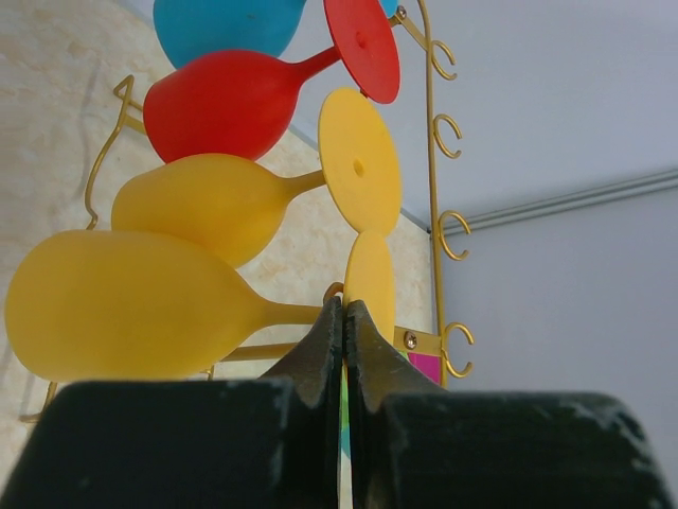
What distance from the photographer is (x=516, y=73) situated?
61.0 centimetres

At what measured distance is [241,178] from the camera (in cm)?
23.0

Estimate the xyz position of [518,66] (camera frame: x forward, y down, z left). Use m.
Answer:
(0.597, -0.275, -0.254)

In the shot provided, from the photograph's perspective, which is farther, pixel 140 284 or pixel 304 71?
pixel 304 71

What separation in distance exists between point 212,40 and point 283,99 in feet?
0.26

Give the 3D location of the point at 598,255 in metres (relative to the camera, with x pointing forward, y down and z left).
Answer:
(0.879, 0.000, -0.544)

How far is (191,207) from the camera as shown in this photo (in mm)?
223

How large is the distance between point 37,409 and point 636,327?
0.94 meters

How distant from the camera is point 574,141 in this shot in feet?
2.48

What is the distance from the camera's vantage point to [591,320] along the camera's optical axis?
848 mm

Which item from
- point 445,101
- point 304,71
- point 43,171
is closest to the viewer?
point 304,71

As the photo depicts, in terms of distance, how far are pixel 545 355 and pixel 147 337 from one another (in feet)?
2.92

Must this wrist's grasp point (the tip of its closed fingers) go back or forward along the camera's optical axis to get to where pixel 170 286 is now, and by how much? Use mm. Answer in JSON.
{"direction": "forward", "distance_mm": 30}

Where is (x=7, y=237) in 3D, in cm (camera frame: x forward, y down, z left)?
(35.8, -1.6, 29.4)

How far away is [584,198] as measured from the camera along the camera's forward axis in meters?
0.91

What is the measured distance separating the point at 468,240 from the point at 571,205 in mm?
250

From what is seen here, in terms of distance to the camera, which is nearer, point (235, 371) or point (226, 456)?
point (226, 456)

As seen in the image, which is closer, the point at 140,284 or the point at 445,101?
the point at 140,284

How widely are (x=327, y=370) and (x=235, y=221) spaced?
6.24 inches

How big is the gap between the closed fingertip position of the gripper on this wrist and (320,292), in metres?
0.54

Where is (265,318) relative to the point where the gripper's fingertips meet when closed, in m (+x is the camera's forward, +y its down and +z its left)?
(0.039, 0.010, 0.037)

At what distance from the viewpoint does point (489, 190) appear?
0.93 metres

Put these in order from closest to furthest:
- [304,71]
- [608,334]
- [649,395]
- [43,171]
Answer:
1. [304,71]
2. [43,171]
3. [649,395]
4. [608,334]

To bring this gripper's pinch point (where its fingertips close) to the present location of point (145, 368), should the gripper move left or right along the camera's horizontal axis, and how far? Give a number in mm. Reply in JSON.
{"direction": "left", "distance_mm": 89}

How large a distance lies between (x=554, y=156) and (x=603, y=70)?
222mm

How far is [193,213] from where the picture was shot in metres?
0.22

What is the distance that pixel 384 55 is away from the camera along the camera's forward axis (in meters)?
0.24
